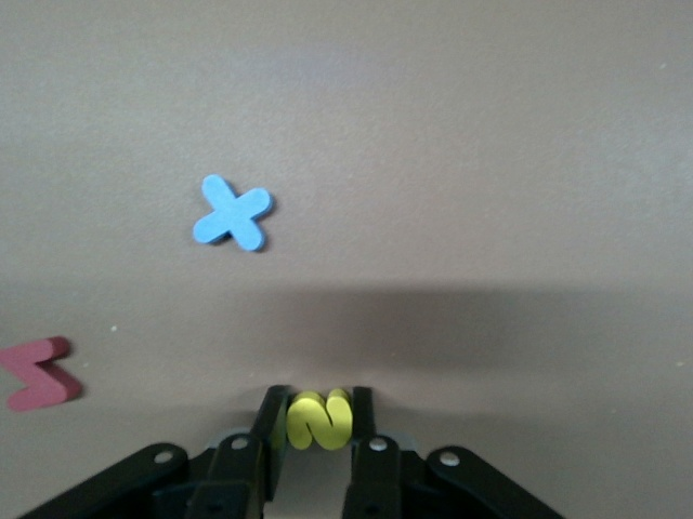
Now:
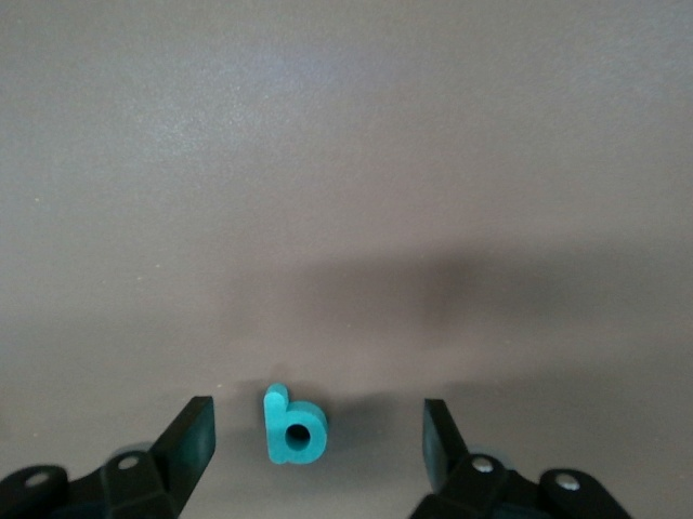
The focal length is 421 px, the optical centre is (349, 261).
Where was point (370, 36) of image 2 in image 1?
[588, 438]
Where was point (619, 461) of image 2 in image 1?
out of view
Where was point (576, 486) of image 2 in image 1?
on the gripper
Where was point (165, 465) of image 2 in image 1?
on the gripper
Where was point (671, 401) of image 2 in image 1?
out of view
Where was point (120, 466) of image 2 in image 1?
on the gripper
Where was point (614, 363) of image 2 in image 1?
out of view
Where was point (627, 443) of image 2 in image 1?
out of view
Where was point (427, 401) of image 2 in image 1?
on the gripper
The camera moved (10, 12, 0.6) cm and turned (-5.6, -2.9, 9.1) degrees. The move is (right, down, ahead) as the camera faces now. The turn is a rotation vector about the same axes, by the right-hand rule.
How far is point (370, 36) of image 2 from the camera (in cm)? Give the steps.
In image 1: (588, 438)
Lens distortion: small
Without the rotation = (588, 438) rotated by (5.6, 2.9, -9.1) degrees = (631, 355)
Shift in y = 355 - 36 = 319 px
Pixels from centre = 355 - 261 = 94 px
Depth = (focal length * move down - pixels from centre * move ahead) / shift = (421 * 12 - 94 * 0.6) / 319 = (5052 - 56.4) / 319 = 4995.6 / 319 = 15.7 cm
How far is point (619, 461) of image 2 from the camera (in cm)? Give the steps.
In image 1: out of view, so can't triangulate
Depth by eye ~ 17.4 cm
